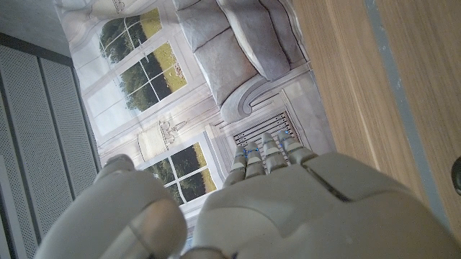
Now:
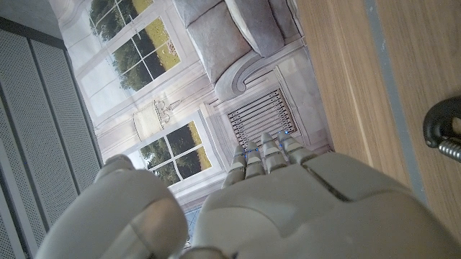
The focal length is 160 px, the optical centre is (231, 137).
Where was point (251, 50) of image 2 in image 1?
[257, 74]
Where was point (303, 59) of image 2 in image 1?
[309, 83]
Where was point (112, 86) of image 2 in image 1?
[118, 106]
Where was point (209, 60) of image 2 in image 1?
[215, 83]
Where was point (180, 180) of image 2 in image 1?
[183, 203]
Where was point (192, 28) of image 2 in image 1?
[199, 52]
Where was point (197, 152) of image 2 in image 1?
[201, 174]
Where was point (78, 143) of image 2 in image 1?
[79, 159]
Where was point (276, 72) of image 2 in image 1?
[282, 95]
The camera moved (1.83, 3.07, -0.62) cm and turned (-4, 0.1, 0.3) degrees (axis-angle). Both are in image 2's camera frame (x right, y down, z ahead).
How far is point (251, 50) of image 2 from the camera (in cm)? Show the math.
Same point in image 1: (257, 74)
Lens distortion: small, but non-square pixels can throw off triangulation
Estimated depth ≈ 51.2 cm
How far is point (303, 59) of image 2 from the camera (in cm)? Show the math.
Same point in image 1: (309, 83)
Lens distortion: small, but non-square pixels can throw off triangulation
Estimated depth ≈ 49.1 cm
